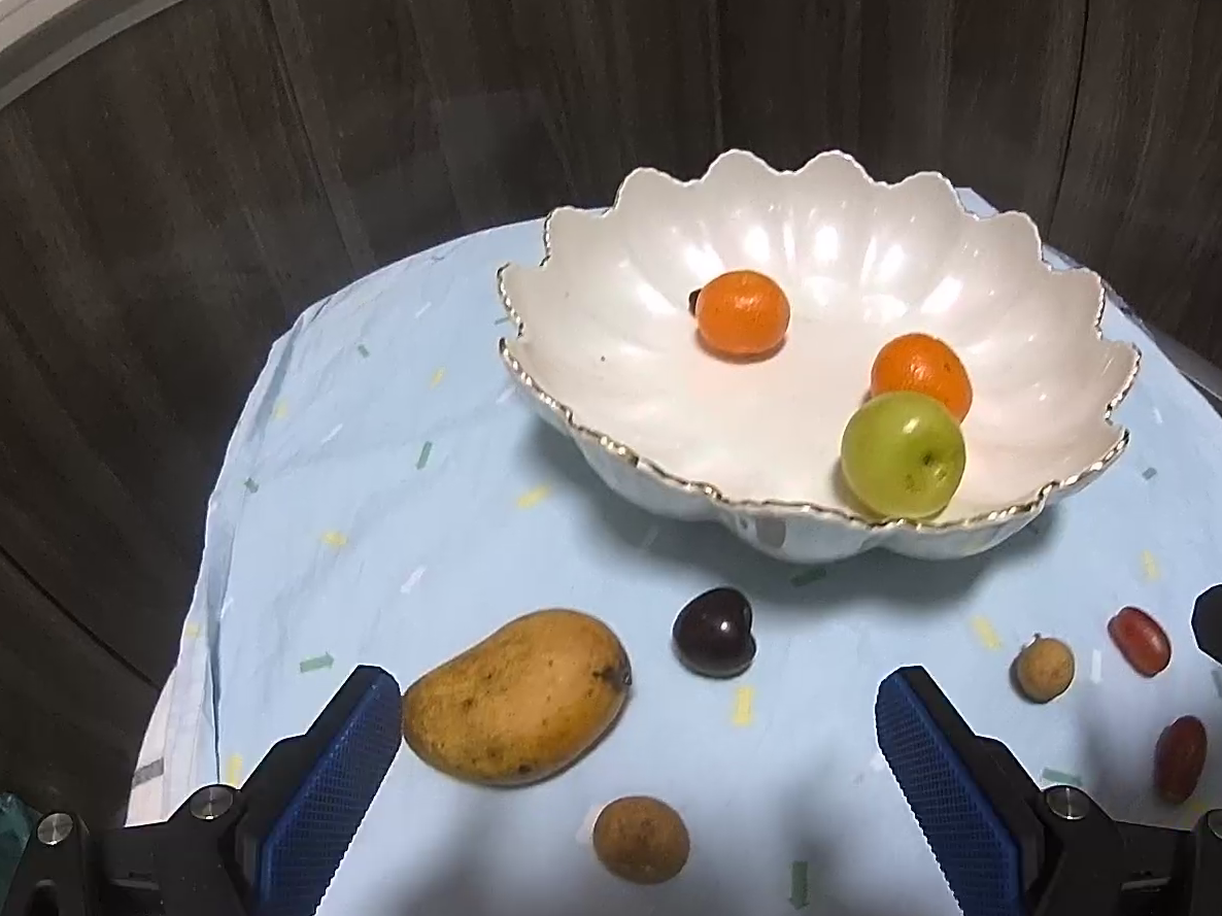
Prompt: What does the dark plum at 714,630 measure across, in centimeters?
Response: Best guess: 2.6 centimeters.

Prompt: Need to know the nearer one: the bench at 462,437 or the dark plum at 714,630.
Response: the dark plum

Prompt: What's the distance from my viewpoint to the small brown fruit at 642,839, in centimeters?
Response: That's 15.5 centimeters.

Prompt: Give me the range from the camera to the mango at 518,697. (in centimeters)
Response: 17.5 centimeters from the camera.

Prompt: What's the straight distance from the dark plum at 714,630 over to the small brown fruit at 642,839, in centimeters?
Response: ~7.2 centimeters

